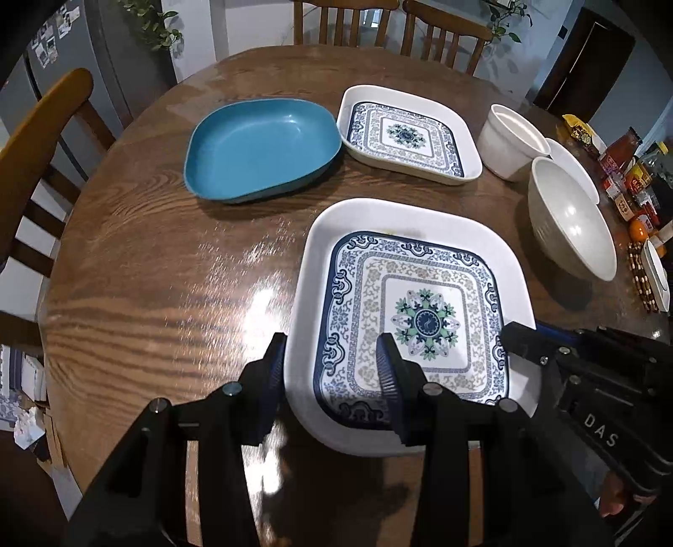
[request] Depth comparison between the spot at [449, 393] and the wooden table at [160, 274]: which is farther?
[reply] The wooden table at [160, 274]
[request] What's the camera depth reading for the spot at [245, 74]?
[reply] 11.5 inches
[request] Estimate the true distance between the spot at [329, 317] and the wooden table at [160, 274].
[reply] 5.0 inches
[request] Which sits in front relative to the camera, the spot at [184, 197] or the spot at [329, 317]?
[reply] The spot at [329, 317]
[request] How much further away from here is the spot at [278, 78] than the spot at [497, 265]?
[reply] 4.7 inches
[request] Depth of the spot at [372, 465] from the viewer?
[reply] 4.7 inches
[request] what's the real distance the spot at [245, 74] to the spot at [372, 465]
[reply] 19.1 inches
